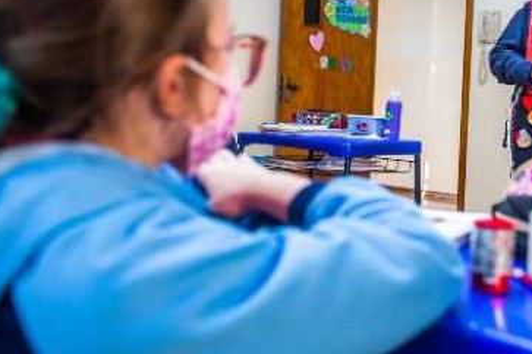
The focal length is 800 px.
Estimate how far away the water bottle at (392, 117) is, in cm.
376.2
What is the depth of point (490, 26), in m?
5.168
